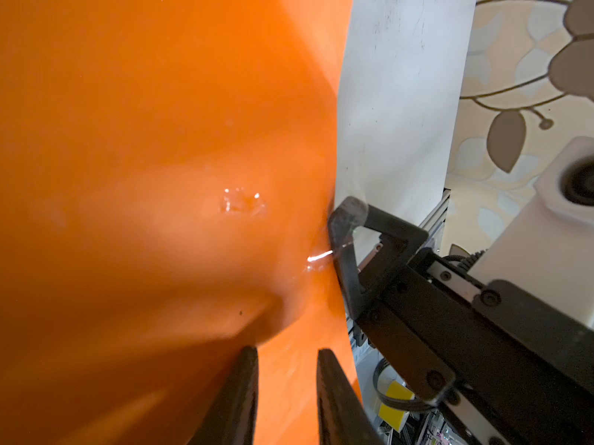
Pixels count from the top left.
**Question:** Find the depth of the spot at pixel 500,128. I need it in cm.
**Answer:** 48.6

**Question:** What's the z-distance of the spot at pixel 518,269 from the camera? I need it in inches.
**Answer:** 5.2

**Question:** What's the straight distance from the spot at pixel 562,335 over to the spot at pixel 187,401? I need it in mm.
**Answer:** 148

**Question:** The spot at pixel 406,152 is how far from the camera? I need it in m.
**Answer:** 0.344

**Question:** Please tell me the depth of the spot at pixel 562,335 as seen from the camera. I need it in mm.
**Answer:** 108

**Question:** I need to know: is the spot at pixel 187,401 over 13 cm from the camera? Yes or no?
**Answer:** No

